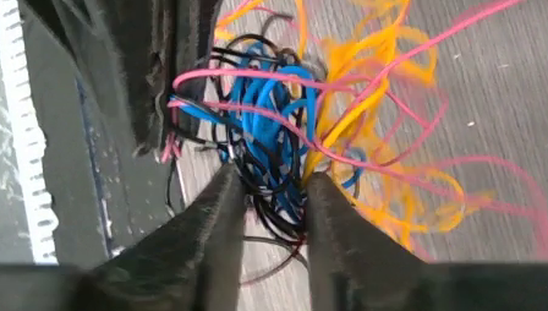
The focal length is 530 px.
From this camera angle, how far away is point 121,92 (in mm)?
113

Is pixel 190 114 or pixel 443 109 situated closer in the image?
pixel 190 114

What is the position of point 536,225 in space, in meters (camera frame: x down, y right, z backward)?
(0.033, 0.125, -0.251)

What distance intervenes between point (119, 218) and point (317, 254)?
9.81 inches

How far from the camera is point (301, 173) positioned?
14.1cm

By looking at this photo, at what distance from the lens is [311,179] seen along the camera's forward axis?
13.6 cm

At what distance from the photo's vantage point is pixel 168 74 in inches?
4.44

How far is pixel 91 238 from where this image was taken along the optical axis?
35.4 cm

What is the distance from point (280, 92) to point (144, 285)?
0.071 m

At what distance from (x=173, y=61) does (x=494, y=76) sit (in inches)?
7.67

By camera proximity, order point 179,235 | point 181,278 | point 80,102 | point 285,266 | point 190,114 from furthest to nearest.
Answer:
point 80,102 > point 285,266 > point 190,114 > point 179,235 > point 181,278

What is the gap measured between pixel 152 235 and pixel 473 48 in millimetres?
215

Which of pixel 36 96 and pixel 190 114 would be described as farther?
pixel 36 96

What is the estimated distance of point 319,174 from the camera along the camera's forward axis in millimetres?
135

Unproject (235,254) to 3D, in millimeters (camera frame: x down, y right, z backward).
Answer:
(25, -10, -137)

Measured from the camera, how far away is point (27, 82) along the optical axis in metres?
0.374

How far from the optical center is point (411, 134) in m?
0.272

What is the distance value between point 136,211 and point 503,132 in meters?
0.222

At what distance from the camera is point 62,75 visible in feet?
1.180

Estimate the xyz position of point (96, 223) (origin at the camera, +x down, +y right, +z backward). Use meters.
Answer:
(0.044, -0.116, -0.352)

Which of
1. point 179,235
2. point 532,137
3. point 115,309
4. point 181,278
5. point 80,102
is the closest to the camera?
point 115,309

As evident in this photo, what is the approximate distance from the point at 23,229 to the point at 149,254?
13.05 inches

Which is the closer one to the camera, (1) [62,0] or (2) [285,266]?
(1) [62,0]
